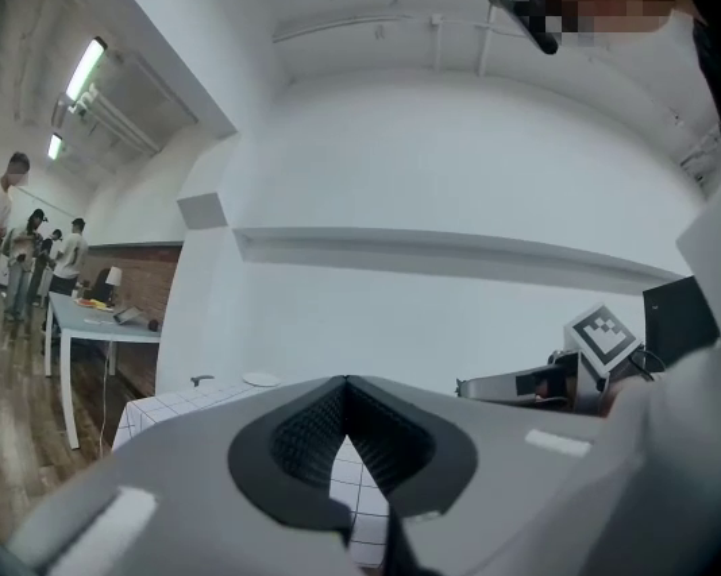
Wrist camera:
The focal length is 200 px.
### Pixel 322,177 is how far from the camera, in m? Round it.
1.00 meters

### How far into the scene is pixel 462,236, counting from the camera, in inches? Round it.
34 inches

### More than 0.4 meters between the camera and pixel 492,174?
yes

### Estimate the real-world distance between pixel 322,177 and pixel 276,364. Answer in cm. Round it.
103 centimeters

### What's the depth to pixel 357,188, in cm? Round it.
95 centimeters

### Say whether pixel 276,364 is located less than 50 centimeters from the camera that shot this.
no

